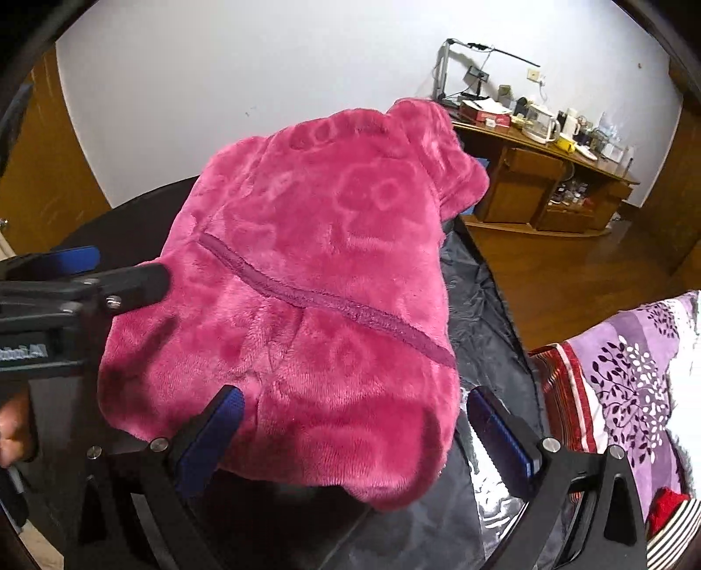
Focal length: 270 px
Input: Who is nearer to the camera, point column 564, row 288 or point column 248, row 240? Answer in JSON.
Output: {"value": "point column 248, row 240"}
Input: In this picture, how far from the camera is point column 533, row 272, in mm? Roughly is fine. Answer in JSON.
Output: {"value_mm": 1172}
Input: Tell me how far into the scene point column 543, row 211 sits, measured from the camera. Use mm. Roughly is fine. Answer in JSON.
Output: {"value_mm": 1177}
